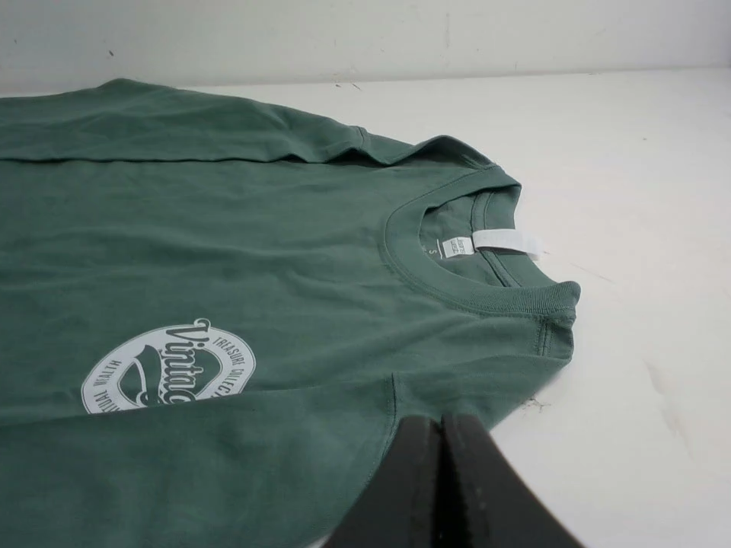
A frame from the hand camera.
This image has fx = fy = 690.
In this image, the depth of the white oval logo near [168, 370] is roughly 31.2 cm.
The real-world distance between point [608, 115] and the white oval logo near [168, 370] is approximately 42.8 cm.
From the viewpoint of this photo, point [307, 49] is 65.2 cm away.
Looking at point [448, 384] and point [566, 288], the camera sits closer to point [448, 384].
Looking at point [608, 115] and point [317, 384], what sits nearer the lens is point [317, 384].
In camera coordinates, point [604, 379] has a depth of 31.6 cm.
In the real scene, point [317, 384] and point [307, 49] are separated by 43.6 cm, point to point.
